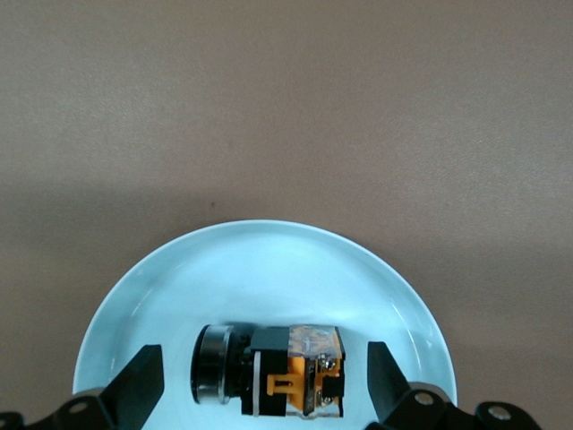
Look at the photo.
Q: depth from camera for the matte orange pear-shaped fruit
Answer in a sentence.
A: I can't see the matte orange pear-shaped fruit here.
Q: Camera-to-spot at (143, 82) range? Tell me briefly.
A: 0.176 m or so.
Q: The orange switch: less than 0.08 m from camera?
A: No
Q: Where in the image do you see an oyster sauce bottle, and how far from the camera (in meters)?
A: There isn't an oyster sauce bottle in this view.
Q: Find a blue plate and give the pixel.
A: (269, 270)
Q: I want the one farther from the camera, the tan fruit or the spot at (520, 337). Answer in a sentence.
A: I don't see a tan fruit.
